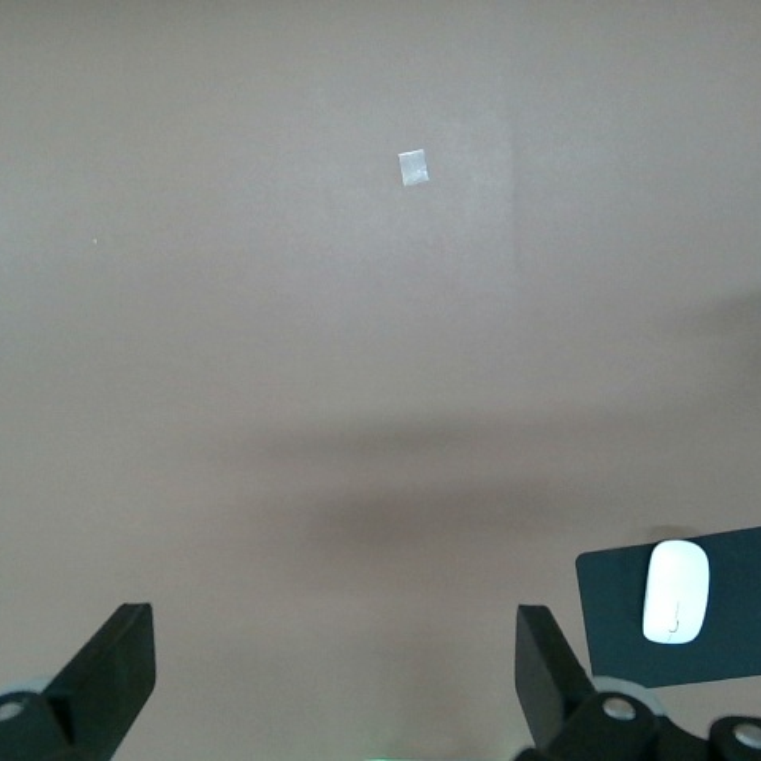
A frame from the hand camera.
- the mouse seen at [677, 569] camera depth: 0.613 m
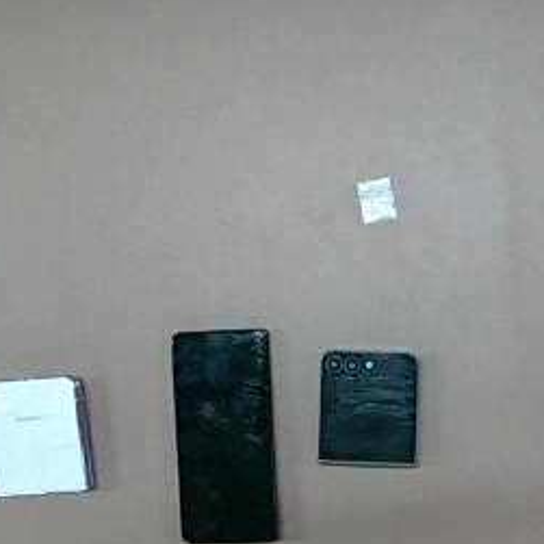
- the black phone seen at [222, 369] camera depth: 0.612 m
